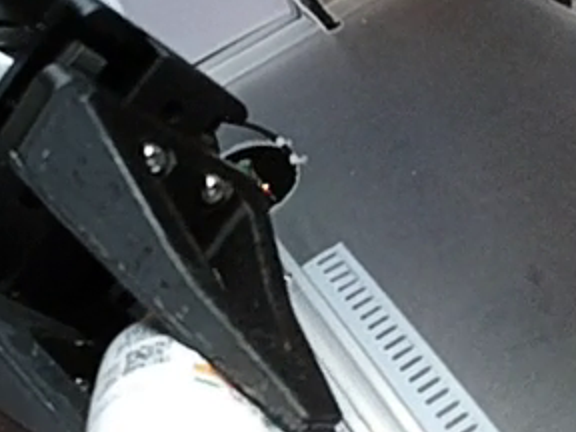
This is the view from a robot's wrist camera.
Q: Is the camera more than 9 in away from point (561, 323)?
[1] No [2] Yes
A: [2] Yes
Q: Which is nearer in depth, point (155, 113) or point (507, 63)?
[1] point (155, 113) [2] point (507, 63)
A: [1] point (155, 113)
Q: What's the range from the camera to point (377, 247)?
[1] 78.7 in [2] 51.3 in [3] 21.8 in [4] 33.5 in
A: [3] 21.8 in
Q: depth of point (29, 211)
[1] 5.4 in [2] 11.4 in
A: [1] 5.4 in
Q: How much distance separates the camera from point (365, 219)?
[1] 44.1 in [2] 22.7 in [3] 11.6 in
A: [2] 22.7 in
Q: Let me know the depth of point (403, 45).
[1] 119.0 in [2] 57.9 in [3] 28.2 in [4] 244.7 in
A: [3] 28.2 in
